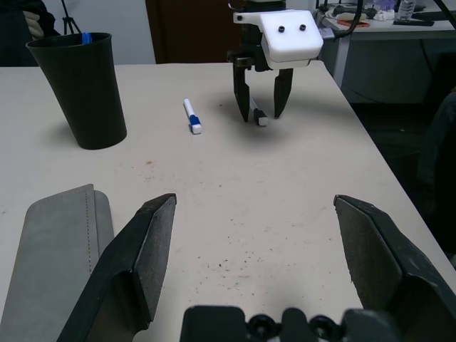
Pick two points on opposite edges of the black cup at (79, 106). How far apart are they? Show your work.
Physical size ≈ 12.8 cm
Opposite edges: (68, 36), (86, 148)
Size in the image = √((86 - 68)² + (148 - 36)²) = 113 px
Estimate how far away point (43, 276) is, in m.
0.154
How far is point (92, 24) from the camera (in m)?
2.005
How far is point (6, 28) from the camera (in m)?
1.235
